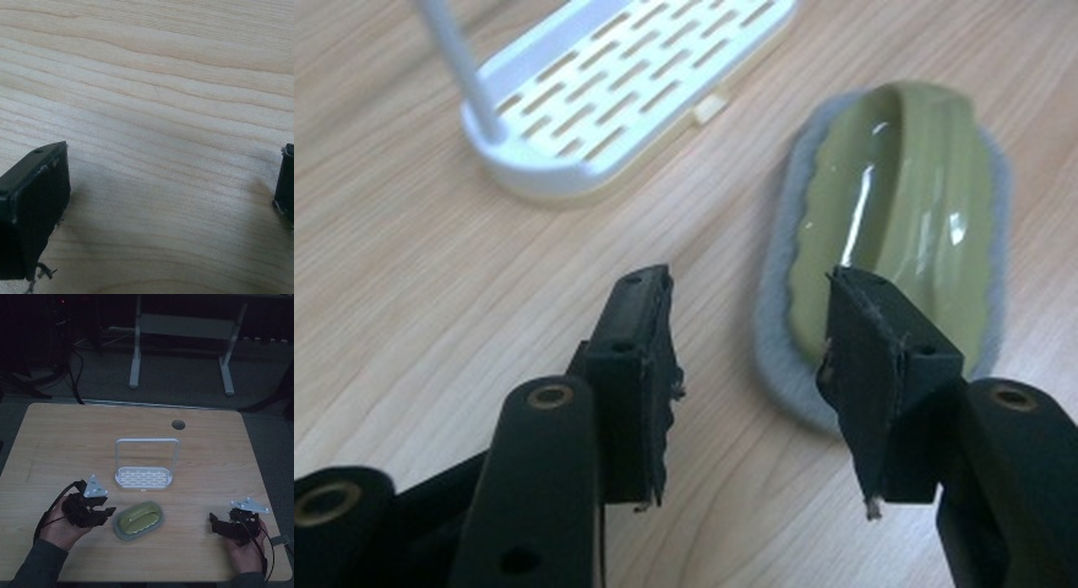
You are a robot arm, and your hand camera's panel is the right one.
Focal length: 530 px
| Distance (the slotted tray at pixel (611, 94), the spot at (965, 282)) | 0.153 meters |
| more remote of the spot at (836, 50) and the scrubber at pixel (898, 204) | The spot at (836, 50) |
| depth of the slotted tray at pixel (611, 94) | 0.219 meters |
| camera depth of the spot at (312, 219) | 0.217 meters |
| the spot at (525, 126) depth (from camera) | 0.214 meters |
